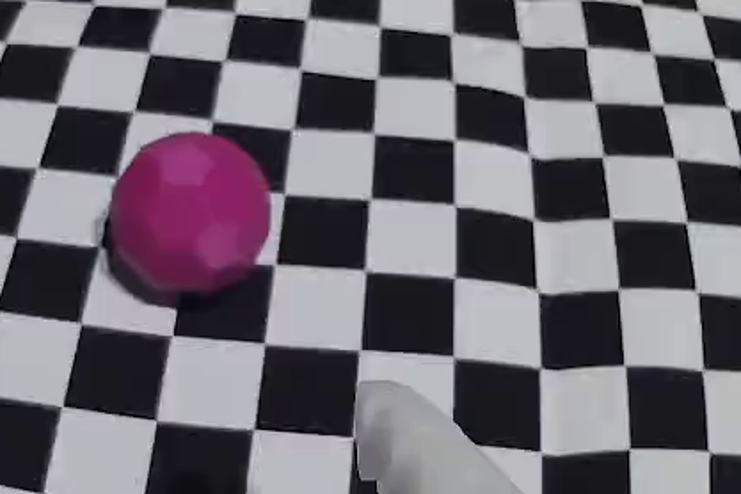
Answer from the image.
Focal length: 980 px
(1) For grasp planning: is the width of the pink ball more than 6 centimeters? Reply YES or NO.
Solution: NO
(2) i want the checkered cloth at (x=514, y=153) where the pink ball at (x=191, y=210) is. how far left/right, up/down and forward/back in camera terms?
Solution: 7.6 centimeters to the left, 1.6 centimeters down, 4.7 centimeters back
